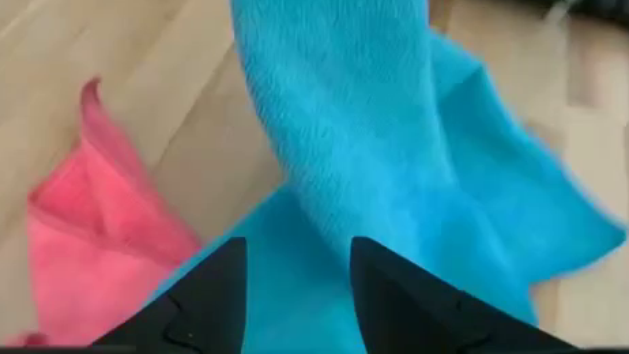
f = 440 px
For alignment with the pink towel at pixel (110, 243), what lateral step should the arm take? Probably 8.4cm left.
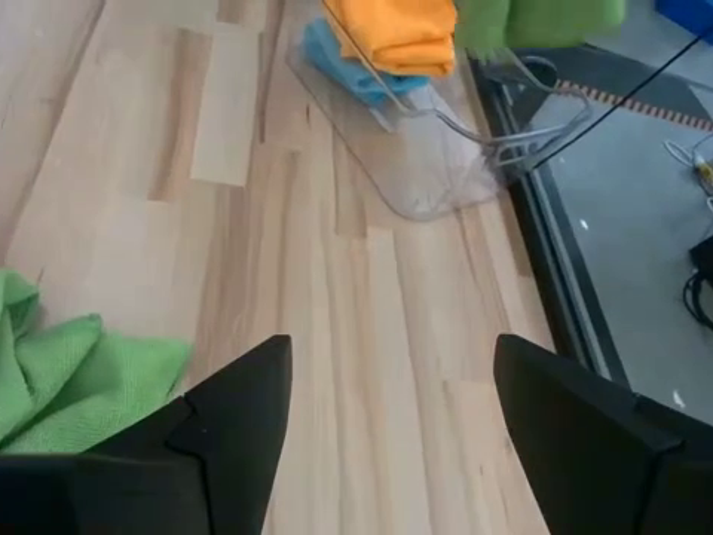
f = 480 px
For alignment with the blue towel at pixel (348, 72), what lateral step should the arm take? Probably 1.9cm left.
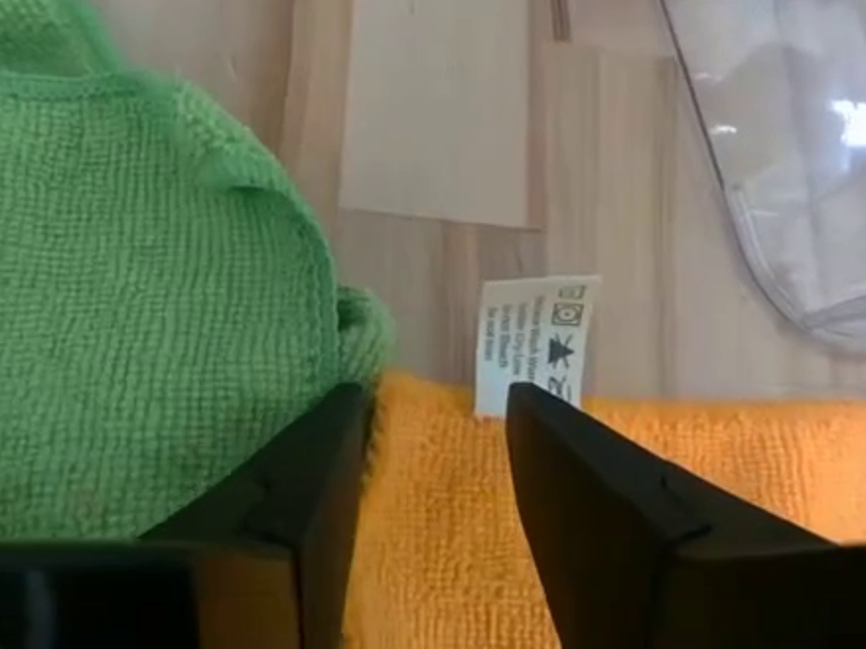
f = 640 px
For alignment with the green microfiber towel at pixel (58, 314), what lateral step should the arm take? Probably 6.5cm left.
